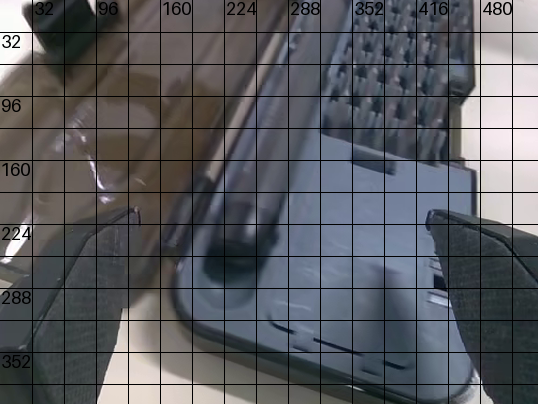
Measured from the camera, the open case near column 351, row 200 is 13.0 cm away.
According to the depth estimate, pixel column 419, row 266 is 11.9 cm from the camera.
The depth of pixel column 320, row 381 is 10.2 cm.
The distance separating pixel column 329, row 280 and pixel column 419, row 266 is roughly 2.6 cm.
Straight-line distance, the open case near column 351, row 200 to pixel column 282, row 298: 3.9 cm.
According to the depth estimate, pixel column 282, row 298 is 10.9 cm from the camera.
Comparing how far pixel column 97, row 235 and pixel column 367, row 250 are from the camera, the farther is pixel column 367, row 250.
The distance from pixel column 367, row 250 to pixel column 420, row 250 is 1.5 cm.
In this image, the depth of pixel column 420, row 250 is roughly 12.2 cm.
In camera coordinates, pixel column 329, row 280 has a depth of 11.3 cm.
